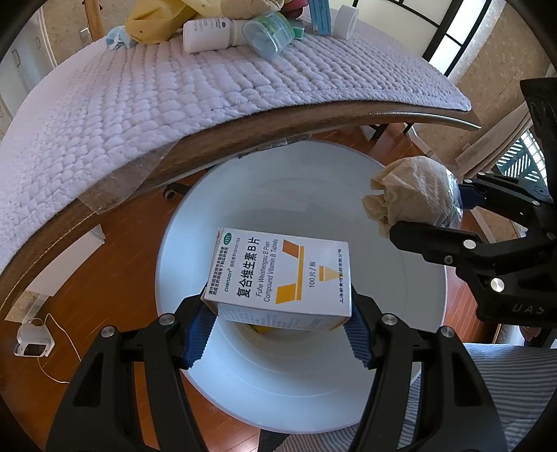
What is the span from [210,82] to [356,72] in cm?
10.7

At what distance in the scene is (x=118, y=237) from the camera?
2.730ft

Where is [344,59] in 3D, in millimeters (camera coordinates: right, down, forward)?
(58, -138, 129)

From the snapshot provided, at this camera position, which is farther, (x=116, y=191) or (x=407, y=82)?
(x=407, y=82)

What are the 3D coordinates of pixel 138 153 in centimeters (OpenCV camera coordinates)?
(-5.9, -3.2, 7.6)

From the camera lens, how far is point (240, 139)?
8.8 centimetres

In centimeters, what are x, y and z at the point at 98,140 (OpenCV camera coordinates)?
(-8.9, -4.4, 7.5)

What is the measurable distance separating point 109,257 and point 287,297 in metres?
1.07

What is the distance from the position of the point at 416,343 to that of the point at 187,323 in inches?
3.53

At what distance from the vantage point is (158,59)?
0.11 m

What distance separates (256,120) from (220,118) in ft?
0.06

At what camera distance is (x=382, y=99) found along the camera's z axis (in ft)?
0.37

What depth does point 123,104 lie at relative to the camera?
8.5 centimetres

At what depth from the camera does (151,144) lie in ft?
0.25

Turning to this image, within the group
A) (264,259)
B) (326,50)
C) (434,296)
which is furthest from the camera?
(434,296)

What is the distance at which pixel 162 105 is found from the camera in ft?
0.28

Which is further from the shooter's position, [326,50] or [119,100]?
[326,50]

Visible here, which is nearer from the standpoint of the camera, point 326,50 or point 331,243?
point 331,243

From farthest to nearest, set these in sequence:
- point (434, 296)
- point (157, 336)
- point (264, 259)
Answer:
point (434, 296), point (264, 259), point (157, 336)

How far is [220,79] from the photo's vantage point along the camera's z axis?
0.10 m

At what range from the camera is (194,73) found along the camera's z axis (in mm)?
98

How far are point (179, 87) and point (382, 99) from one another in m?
0.13

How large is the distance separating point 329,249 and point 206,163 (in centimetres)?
6.5
